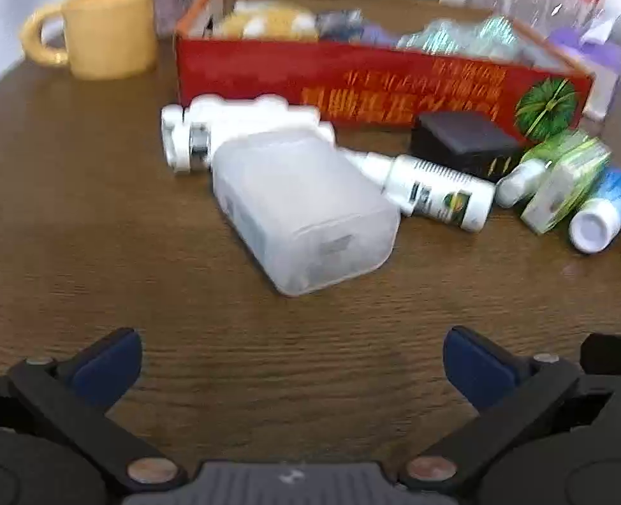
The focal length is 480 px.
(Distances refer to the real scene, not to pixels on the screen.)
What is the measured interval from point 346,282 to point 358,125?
0.16 m

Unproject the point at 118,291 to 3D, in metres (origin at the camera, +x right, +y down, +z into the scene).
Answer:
(-0.090, 0.020, 0.212)

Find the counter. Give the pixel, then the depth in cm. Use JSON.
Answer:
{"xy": [44, 270], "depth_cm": 21.6}

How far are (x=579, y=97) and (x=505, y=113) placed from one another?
7.1cm

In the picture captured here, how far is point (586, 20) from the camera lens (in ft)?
1.87

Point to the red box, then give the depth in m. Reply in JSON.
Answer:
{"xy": [363, 85], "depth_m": 0.324}

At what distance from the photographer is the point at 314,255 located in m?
0.21

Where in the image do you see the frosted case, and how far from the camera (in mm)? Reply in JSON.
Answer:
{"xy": [303, 209], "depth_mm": 210}

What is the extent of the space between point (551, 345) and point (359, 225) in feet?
0.37

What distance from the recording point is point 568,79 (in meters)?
0.32

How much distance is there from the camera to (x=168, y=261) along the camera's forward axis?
0.758 feet

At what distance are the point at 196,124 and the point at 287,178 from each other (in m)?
0.10

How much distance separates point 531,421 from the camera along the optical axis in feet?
0.24

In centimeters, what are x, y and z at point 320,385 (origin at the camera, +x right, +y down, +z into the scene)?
(0.4, 5.3, 18.6)

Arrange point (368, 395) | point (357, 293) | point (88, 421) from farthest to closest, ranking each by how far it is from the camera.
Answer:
1. point (357, 293)
2. point (368, 395)
3. point (88, 421)

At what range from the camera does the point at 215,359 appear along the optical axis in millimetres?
191

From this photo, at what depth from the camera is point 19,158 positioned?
11.52 inches

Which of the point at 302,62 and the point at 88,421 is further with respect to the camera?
the point at 302,62

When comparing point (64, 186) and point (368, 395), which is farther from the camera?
point (64, 186)

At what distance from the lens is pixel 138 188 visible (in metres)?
0.28
